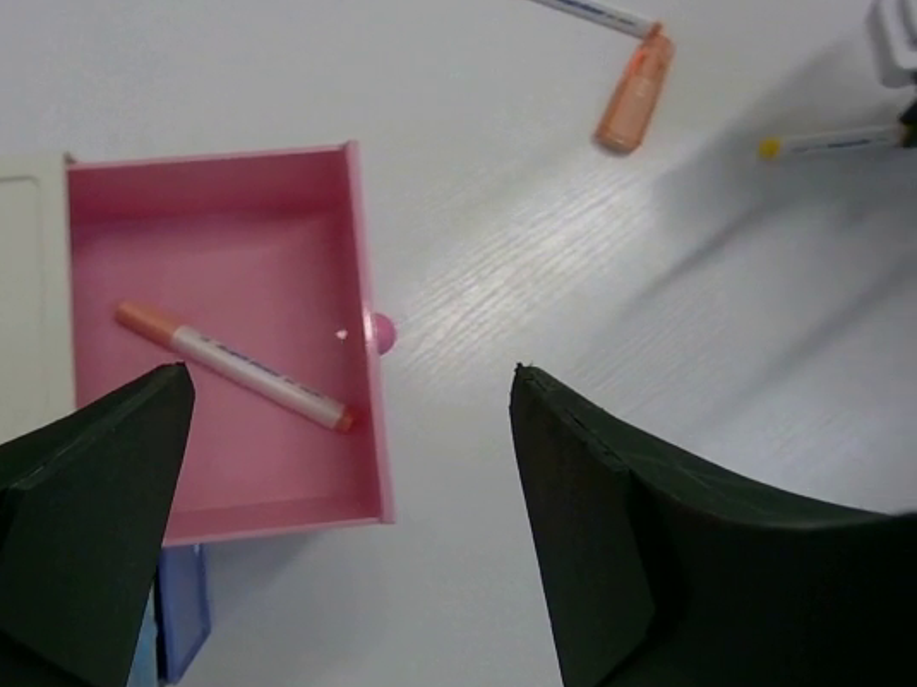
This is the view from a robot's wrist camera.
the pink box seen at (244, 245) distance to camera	32.7 cm
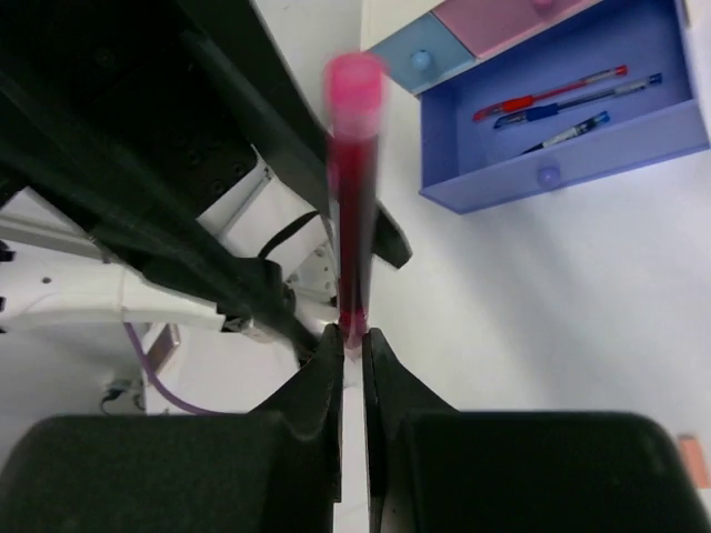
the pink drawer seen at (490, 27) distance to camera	36.2 cm
